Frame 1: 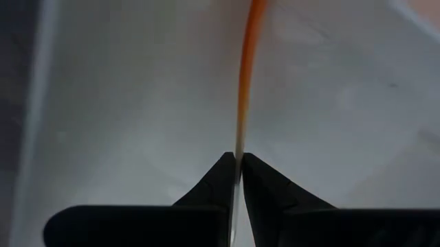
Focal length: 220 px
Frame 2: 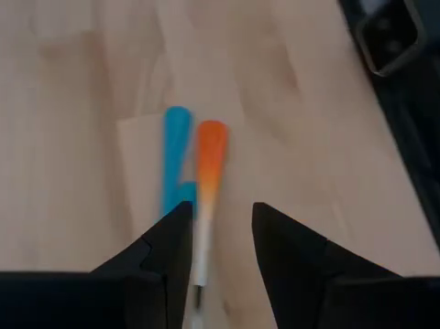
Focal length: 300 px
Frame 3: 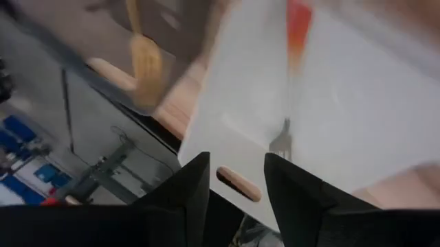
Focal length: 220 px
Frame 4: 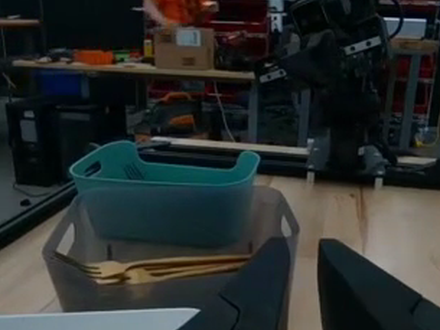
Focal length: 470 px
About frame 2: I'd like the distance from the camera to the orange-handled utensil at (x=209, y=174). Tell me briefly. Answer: Estimated at 189 millimetres.
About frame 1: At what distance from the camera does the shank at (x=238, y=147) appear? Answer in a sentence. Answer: The depth is 114 millimetres.
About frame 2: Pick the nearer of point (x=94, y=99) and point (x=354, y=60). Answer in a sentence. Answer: Point (x=94, y=99) is nearer.
